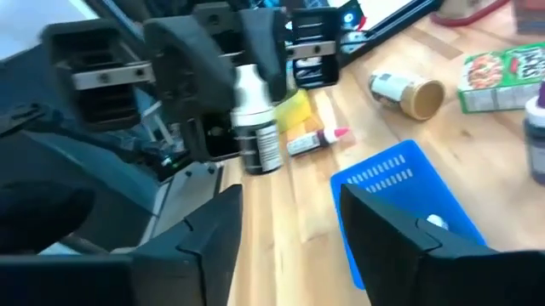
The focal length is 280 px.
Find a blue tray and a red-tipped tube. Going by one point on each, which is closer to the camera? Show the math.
Blue tray: at (396, 174), depth ≈ 35.4 cm
Red-tipped tube: at (318, 139), depth ≈ 49.5 cm
Comparison: 35.4 < 49.5
Answer: blue tray
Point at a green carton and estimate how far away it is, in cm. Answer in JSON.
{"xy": [502, 75], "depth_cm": 33.2}
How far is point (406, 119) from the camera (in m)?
0.44
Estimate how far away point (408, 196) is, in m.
0.34
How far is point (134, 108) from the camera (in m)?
0.18
